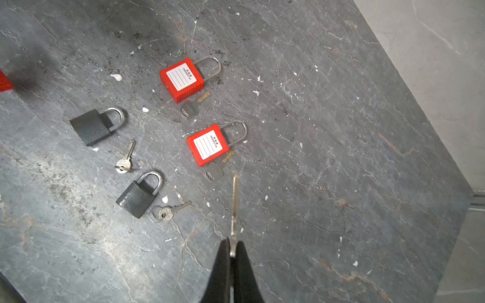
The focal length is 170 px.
Input: What's the grasp width for the white paper label near 180,76, in mm? No need to be exact.
Output: 30
Input: Guess how far the key near 123,164 is from the lens. (in mm) No need to be exact.
Output: 207
Input: How far is it from the white paper label near 180,76 over to the key near 123,164, in mm? No need to be exact.
Output: 126
